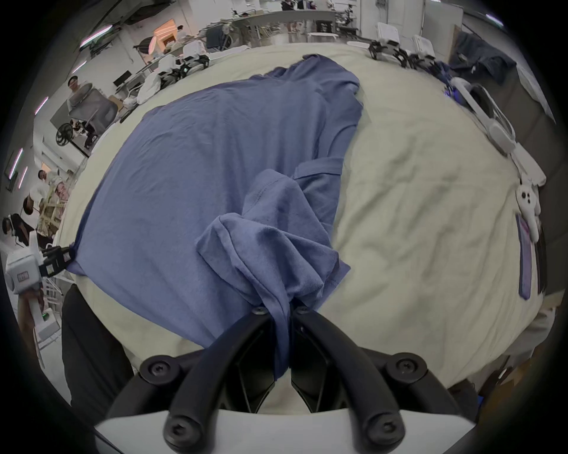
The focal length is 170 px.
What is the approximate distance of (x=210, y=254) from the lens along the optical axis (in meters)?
0.120

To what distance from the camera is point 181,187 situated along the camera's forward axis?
175 millimetres

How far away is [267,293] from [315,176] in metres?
0.107

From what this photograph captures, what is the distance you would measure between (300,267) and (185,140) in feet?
0.823

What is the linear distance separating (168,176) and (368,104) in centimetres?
32.6

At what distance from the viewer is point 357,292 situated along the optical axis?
11.9 centimetres

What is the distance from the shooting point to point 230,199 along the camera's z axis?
0.156 meters

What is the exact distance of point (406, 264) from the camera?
4.72 inches

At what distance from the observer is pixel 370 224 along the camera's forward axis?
0.137 meters

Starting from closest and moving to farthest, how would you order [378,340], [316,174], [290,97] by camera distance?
1. [378,340]
2. [316,174]
3. [290,97]

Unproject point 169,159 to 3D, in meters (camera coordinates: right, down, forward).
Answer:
(-0.170, -0.101, 0.200)

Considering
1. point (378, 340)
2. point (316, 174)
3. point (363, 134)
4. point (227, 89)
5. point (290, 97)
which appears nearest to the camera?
point (378, 340)

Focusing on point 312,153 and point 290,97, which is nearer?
point 312,153

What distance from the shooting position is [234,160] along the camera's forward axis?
176 mm

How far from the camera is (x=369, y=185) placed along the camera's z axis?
0.151 meters

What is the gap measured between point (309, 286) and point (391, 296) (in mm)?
75

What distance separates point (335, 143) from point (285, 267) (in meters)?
0.148

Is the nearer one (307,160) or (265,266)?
(265,266)

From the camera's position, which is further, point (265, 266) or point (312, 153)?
point (312, 153)

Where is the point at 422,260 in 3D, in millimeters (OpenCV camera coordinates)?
(126, 30, 118)

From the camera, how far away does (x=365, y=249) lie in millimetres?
130

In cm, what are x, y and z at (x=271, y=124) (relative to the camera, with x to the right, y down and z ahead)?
(-1.7, -13.5, 19.4)

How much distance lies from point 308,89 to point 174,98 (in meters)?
0.439
